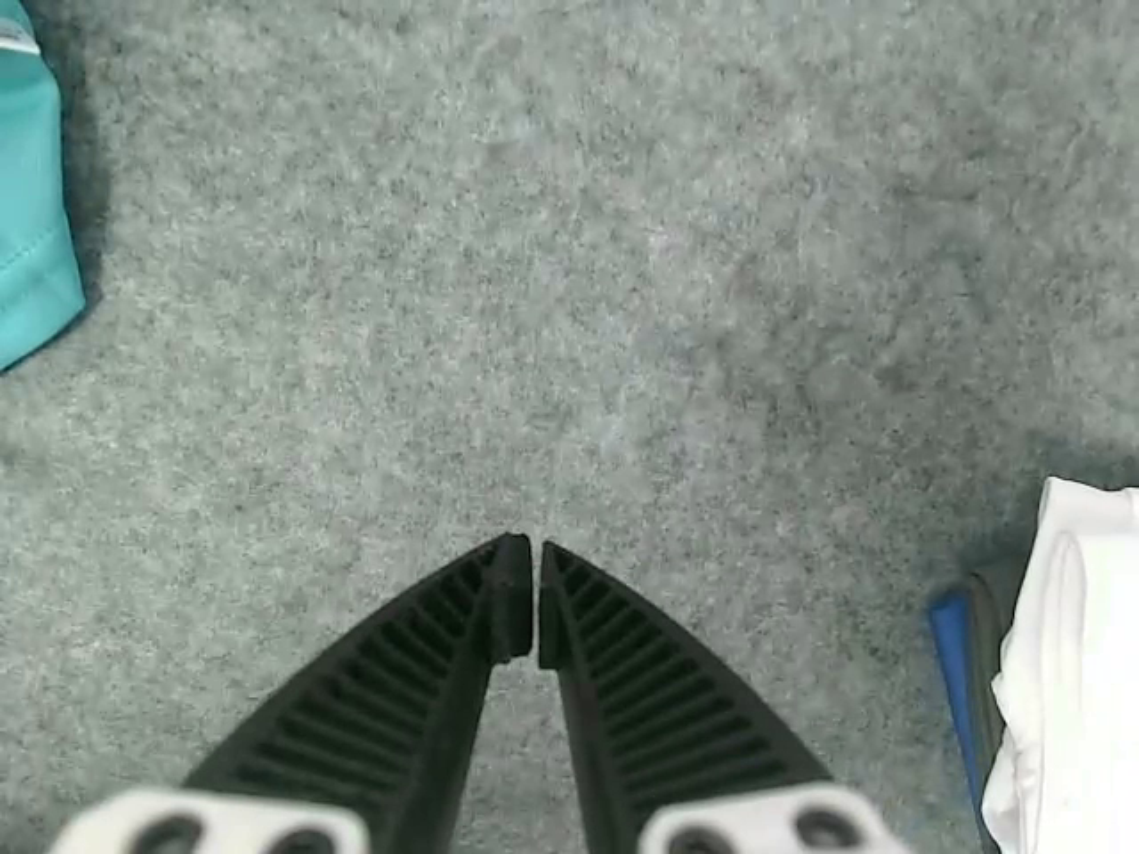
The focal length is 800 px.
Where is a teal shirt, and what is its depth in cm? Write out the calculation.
Location: (41, 292)
Endpoints: (41, 59), (41, 344)
Size in pixels = 344 - 59 = 285 px
True size ≈ 6.5 cm
Distance = focal length · true size / size in pixels = 800 · 6.5 / 285 = 18.2 cm
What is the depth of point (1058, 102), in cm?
21.4
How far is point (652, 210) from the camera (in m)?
0.209
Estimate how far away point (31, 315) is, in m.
0.192
